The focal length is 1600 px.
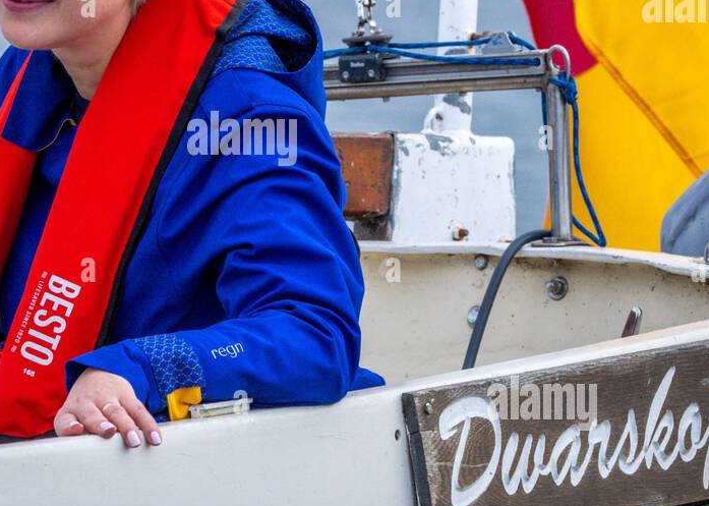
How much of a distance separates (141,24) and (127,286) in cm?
28

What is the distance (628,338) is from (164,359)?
691 mm

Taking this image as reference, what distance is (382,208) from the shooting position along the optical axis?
350 centimetres

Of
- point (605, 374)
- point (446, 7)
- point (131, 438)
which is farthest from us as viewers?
point (446, 7)

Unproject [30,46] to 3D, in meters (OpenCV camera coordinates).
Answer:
(-0.33, -0.21, 1.62)

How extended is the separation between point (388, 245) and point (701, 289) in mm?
625

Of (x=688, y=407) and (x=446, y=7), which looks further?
(x=446, y=7)

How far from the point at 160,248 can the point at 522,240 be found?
3.95 feet

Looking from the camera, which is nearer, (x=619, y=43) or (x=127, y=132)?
(x=127, y=132)

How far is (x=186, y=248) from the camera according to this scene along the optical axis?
1661 millimetres

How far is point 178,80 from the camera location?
168 centimetres

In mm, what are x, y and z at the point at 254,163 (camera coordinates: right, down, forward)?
(-100, -90, 1611)

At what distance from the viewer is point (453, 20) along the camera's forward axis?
3993mm

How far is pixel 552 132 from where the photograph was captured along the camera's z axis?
267cm

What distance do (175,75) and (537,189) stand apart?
7.85 meters

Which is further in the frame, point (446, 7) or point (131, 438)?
point (446, 7)

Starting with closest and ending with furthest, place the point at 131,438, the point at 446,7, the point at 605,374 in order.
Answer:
the point at 131,438 < the point at 605,374 < the point at 446,7

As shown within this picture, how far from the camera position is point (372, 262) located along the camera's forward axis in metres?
2.94

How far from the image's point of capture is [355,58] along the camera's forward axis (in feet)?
9.33

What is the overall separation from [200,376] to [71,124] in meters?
0.44

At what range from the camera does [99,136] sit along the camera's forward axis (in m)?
1.69

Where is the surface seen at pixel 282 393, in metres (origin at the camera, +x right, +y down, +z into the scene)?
(-0.07, 0.14, 1.59)

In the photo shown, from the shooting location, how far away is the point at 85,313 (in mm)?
1673
